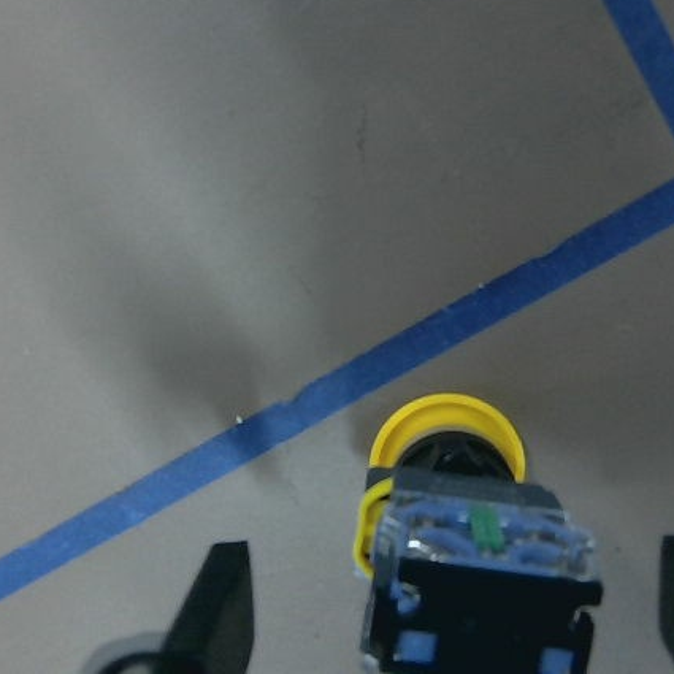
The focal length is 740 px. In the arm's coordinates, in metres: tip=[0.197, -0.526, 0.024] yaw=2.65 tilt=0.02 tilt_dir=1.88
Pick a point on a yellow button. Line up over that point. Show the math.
Yellow button: pixel (444, 436)
Where the gripper would land: (441, 502)
Error right in the image ~ 0.000 m
Error up in the image ~ 0.024 m
Image right, in the arm's axes = (cos(yaw), sin(yaw)) = (cos(2.65), sin(2.65)) = (-0.882, 0.472)
Image up, in the arm's axes = (-sin(yaw), cos(yaw)) = (-0.472, -0.882)
Move = error right * image right + error up * image up = 0.000 * (-0.882, 0.472) + 0.024 * (-0.472, -0.882) = (-0.011, -0.021) m
New position = tip + move = (0.197, -0.526) + (-0.011, -0.021) = (0.186, -0.547) m
Distance to move = sqrt((-0.011)**2 + (-0.021)**2) = 0.024 m
Already lined up (within 0.02 m)? 0.024 >= 0.02, so no
